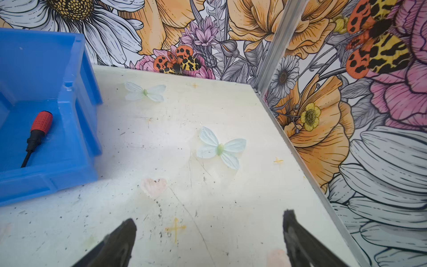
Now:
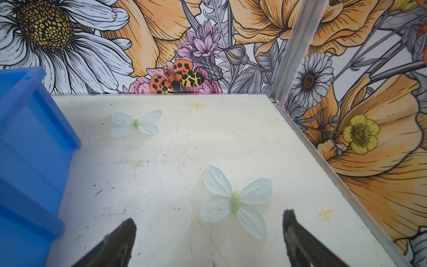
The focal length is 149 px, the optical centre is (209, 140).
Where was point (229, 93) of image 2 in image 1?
[220, 80]
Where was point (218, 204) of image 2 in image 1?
[208, 149]
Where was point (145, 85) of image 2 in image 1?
[150, 64]
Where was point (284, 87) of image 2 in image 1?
[265, 81]
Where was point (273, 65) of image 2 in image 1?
[258, 61]
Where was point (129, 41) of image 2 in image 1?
[141, 23]
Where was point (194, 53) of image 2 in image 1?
[195, 42]
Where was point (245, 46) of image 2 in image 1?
[237, 42]
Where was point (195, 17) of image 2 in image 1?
[199, 12]
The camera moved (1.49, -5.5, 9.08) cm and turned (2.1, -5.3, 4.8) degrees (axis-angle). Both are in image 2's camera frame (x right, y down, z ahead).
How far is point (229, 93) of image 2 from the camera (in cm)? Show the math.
In image 1: (220, 80)
Lens distortion: small
Without the rotation = (220, 80) rotated by (-2.1, 5.3, -4.8) degrees = (229, 84)
Shift in y = 84 - 93 = -9 px, too small to triangulate
Depth by eye ≈ 47.6 cm
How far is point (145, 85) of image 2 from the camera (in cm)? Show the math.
In image 1: (150, 64)
Lens distortion: small, but non-square pixels can throw off triangulation
Depth by eye ≈ 42.4 cm
